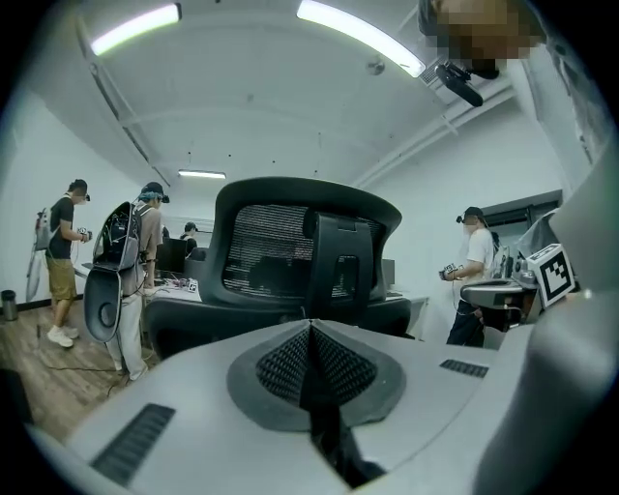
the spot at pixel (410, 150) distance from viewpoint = 5.9 ft
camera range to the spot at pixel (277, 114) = 6.5 ft
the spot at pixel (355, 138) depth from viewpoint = 7.8 ft
